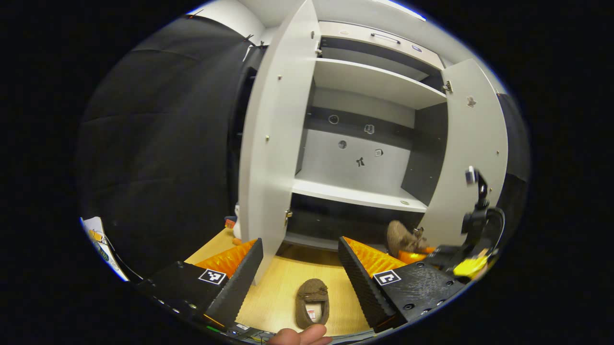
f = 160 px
Input: Not the pixel distance, the real one: how far is the tall white shoe cabinet located at x=358, y=163 from the pale wooden floor located at x=281, y=282? I need it in mm. Roughly is fine.
Output: 603
Input: Give the 3D distance separating the spot at pixel x=179, y=173 and the spot at pixel x=378, y=270. I need it in mm. Roughly is fine.
Output: 797
Input: camera to the tall white shoe cabinet located at x=358, y=163 longer than camera to the pale wooden floor located at x=281, y=282?
Output: Yep.
Input: I want to know how far the spot at pixel x=179, y=173 is from the camera. I need it in mm. Roughly is fine.
Output: 542
